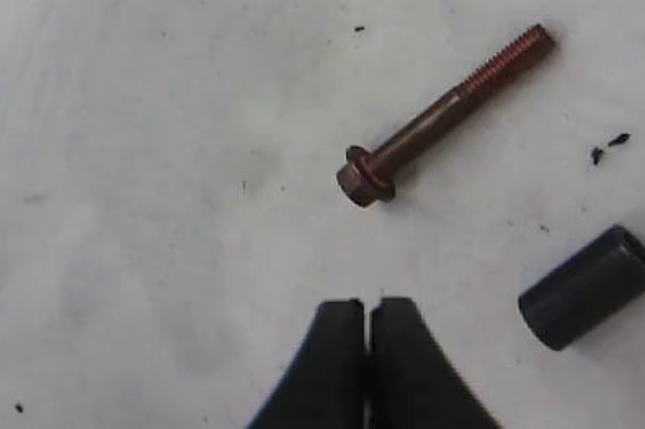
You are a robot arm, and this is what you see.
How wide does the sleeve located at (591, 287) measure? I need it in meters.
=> 0.017
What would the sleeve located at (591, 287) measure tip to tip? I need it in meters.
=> 0.035
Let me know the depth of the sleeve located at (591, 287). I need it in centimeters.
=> 19.7
